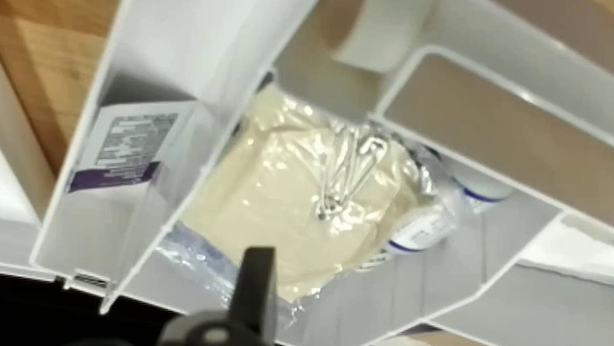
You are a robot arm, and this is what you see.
**Question:** Which of point (341, 148) and point (145, 75) is at the greater distance from the camera?
**Answer:** Point (145, 75) is further.

**Question:** Need depth of the purple-banded packet near (124, 140) from the camera.
**Answer:** Maybe 22.2 cm.

**Question:** Estimate the camera's range to point (584, 93).
**Answer:** 13.4 cm from the camera.

**Question:** For this photo, is point (187, 248) or point (273, 237) closer to the camera?
**Answer:** That would be point (273, 237).

**Question:** Distance of point (360, 318) from the lens?
**Answer:** It's about 24.3 cm away.

